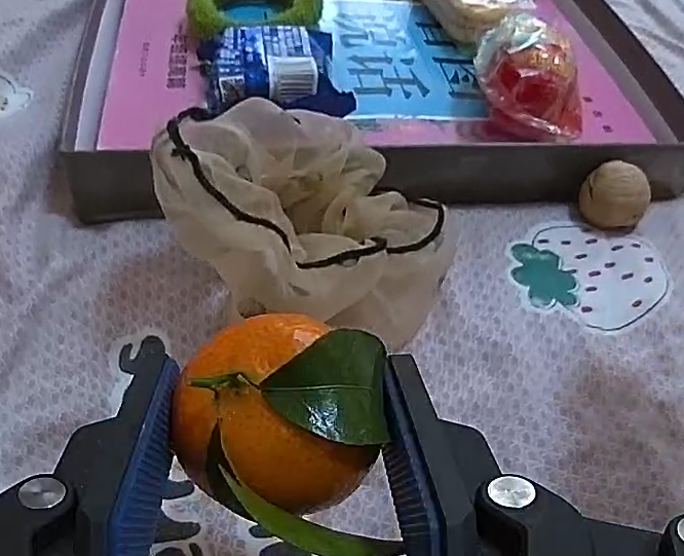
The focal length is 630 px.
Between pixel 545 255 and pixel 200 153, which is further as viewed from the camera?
pixel 545 255

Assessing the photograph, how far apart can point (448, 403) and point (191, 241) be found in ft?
0.315

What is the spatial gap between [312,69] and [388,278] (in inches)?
4.47

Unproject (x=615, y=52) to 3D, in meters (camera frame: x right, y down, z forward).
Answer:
(0.169, -0.131, 0.342)

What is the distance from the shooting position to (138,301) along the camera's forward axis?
0.702 ft

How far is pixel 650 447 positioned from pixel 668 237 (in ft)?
0.379

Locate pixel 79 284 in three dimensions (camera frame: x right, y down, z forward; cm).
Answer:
(-9.3, 0.4, 21.3)

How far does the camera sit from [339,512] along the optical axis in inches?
6.90

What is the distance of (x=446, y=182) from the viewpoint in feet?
0.839

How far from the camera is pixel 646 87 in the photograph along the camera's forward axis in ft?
1.046

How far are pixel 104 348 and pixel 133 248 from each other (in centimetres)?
4.5

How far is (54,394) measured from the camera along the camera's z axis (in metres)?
0.186

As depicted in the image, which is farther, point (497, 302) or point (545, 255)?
point (545, 255)

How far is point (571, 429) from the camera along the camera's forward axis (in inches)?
7.71

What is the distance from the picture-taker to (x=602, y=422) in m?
0.198

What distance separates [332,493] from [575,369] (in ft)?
0.459

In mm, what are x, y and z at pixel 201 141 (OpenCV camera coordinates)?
(-41, -40, 180)

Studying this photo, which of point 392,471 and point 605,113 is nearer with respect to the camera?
point 392,471

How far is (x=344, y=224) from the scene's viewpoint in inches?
8.30

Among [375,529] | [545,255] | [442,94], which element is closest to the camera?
[375,529]

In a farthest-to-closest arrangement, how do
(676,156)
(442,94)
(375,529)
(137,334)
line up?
(442,94), (676,156), (137,334), (375,529)

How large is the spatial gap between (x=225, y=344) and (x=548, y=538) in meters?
0.062

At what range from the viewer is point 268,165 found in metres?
0.196
